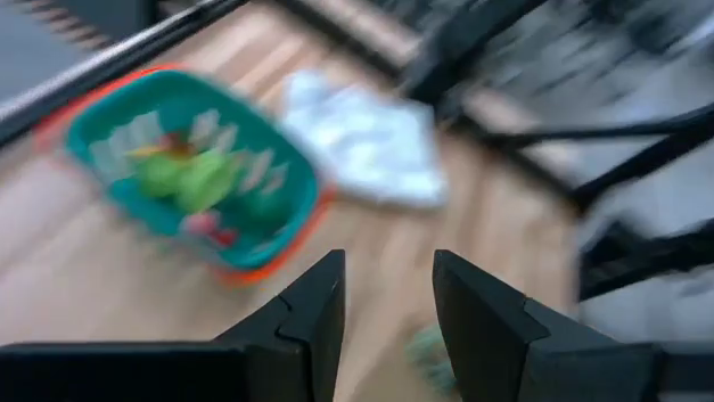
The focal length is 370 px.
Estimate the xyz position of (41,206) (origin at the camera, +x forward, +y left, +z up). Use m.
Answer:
(0.363, 0.310, -0.006)

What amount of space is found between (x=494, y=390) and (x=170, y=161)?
0.407 metres

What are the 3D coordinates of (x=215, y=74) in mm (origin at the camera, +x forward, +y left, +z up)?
(534, 203, 182)

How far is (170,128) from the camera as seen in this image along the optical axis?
0.430m

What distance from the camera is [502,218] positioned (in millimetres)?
622

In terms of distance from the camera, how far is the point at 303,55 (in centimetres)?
63.4

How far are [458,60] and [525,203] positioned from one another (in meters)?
0.281

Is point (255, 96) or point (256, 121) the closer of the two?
point (256, 121)

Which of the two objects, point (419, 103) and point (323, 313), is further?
point (419, 103)

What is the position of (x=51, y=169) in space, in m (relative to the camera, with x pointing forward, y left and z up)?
(0.384, 0.317, 0.033)

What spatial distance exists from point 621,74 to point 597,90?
1.653ft

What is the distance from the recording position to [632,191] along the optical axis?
65.6cm

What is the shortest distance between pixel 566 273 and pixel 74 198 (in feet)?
2.281

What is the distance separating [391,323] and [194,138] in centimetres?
32.4

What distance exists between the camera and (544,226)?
0.656 meters

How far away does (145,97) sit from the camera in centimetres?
38.7

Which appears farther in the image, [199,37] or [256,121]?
[199,37]

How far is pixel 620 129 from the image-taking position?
59.7 cm

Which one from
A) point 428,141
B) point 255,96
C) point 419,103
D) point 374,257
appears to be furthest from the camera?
point 419,103

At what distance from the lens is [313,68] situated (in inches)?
24.67

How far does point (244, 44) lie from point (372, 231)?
0.363 meters

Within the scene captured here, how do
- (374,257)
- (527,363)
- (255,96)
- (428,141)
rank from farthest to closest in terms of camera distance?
1. (428,141)
2. (255,96)
3. (374,257)
4. (527,363)

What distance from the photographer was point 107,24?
1.583 meters
